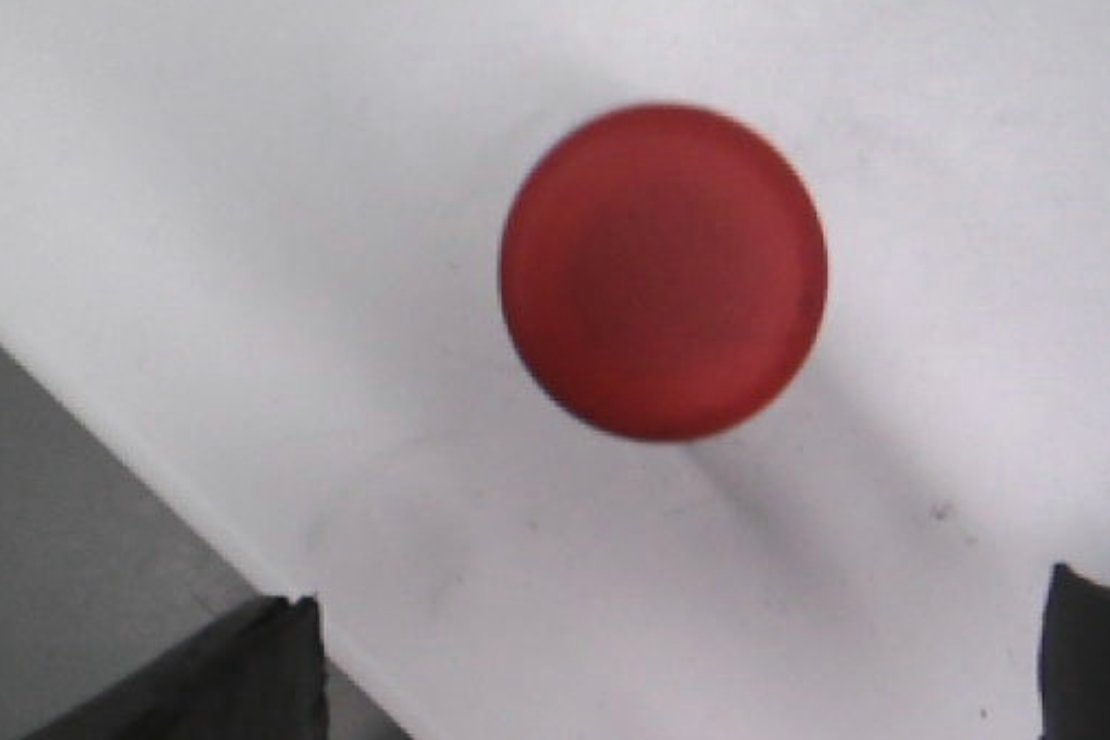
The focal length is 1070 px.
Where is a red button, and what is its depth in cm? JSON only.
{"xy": [664, 255], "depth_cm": 12.3}
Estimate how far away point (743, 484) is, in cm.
20.6
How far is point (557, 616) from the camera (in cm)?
20.8
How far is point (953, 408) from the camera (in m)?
0.206
